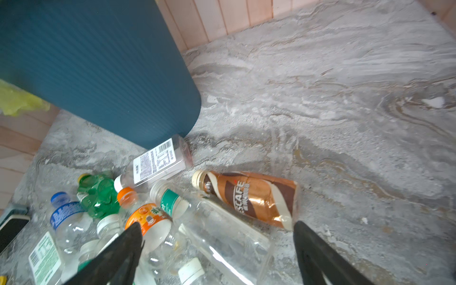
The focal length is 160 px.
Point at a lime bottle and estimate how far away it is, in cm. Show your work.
Location: (97, 194)
Edge pixels: (78, 200), (114, 190)
Size in pixels = √((114 − 78)² + (200 − 190)²) = 37 px
Physical size ≈ 7.9 cm
Depth = focal length × physical size ÷ size in pixels = 160 × 7.9 ÷ 37 = 34.2 cm
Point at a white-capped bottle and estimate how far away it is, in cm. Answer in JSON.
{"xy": [167, 159], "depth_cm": 29.8}
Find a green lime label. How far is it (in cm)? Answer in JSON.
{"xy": [170, 197], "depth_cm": 25.3}
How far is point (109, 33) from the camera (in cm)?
17.7
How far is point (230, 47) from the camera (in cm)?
43.9
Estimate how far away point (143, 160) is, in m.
0.319
